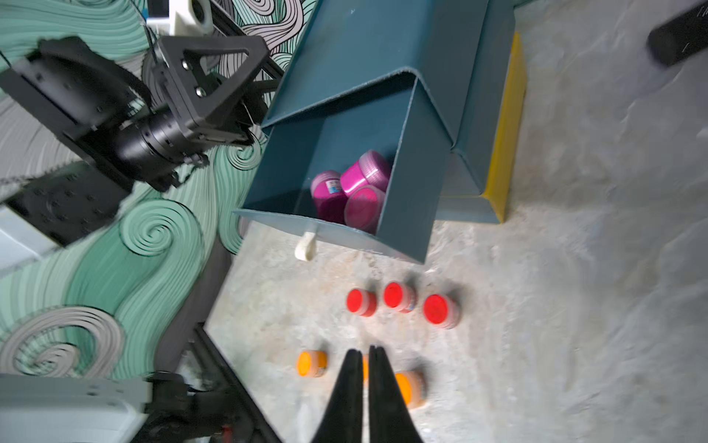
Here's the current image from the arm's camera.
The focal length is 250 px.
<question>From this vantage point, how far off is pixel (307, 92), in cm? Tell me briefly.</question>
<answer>I'd estimate 21.3 centimetres.</answer>
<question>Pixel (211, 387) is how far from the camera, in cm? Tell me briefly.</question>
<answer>It's 52.2 centimetres away.</answer>
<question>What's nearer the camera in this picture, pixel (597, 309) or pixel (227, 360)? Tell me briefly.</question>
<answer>Pretty sure it's pixel (597, 309).</answer>
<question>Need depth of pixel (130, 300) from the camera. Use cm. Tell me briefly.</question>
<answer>60.3 centimetres or so.</answer>
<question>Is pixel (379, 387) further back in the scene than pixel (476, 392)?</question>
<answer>No.</answer>
